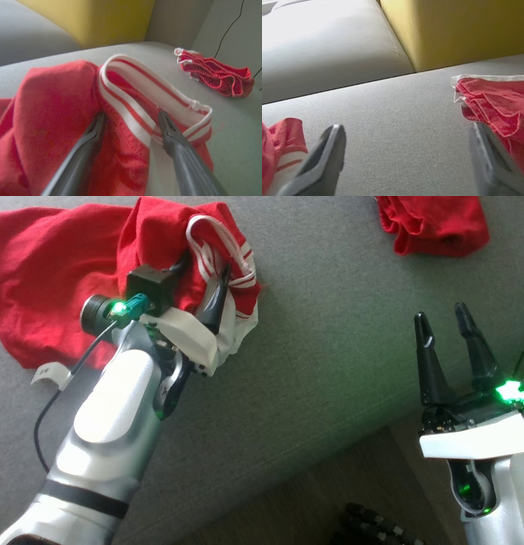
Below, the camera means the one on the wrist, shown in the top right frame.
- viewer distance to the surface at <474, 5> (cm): 62.4
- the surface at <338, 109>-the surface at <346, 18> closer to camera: surface at <338, 109>
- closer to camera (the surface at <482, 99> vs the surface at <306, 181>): surface at <306, 181>
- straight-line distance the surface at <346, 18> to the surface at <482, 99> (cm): 81.4
